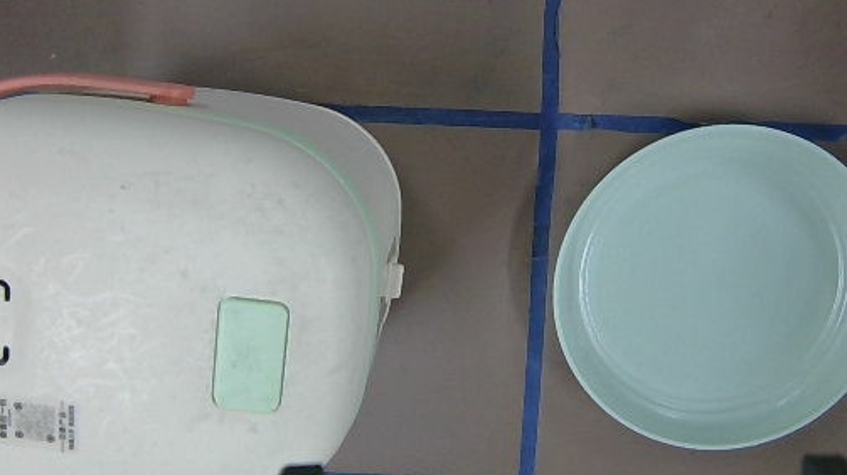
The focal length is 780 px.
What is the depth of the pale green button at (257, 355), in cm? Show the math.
Real size: about 2.5 cm
Opposite edges: (216, 352), (283, 358)
Apparent size = sqrt((283 - 216)^2 + (358 - 352)^2) = 67 px
Distance = focal length * real size / apparent size = 780 * 2.5 / 67 = 29.1 cm
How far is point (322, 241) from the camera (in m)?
0.297
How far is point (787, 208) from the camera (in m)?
0.473
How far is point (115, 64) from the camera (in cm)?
46.4
